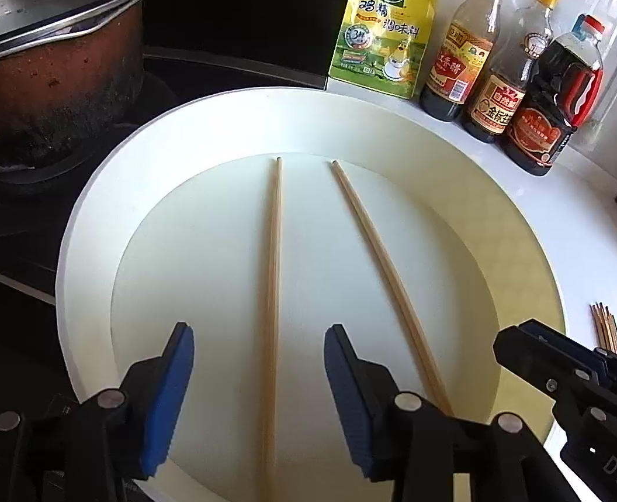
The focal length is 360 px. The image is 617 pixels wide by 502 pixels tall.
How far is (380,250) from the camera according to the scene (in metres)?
0.24

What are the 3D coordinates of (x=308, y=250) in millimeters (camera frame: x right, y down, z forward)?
(0, 0, 235)

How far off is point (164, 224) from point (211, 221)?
0.03 meters

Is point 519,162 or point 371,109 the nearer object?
point 371,109

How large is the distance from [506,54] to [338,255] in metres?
0.39

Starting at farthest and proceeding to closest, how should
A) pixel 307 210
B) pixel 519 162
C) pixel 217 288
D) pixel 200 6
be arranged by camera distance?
pixel 519 162, pixel 200 6, pixel 307 210, pixel 217 288

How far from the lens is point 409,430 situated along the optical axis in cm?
7.0

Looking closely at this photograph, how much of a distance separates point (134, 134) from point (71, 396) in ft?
0.52

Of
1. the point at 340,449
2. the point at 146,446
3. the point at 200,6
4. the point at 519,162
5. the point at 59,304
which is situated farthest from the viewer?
the point at 519,162

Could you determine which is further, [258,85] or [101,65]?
[258,85]

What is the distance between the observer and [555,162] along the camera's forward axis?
0.53 meters

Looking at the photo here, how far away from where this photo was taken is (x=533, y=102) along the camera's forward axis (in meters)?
0.40

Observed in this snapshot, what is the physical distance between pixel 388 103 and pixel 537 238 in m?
0.31

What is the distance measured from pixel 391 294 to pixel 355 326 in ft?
0.12

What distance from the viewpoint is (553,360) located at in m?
0.12

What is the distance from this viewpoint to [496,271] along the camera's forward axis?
0.25m

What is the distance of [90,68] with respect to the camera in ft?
0.52

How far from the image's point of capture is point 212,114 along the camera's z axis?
0.743ft

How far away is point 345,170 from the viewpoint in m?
0.29

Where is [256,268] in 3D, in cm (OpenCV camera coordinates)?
(-3.2, 1.1, 21.6)

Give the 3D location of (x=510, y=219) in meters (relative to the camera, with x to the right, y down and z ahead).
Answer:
(0.154, -0.023, 0.239)

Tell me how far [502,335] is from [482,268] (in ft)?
0.43
